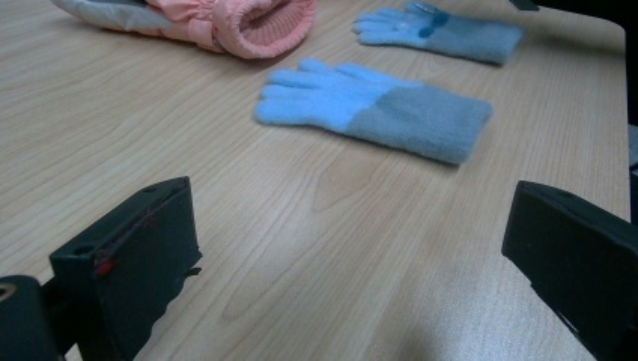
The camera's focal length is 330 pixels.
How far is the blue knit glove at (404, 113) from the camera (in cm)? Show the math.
Actual size ≈ 13.3 cm
Endpoints: (266, 84), (481, 130)
Size in pixels = √((481 - 266)² + (130 - 84)²) = 220 px
Depth = focal length × actual size / size in pixels = 330 × 13.3 / 220 = 19.9 cm
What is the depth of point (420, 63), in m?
0.26
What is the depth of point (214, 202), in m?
0.15
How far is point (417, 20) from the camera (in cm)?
29.1
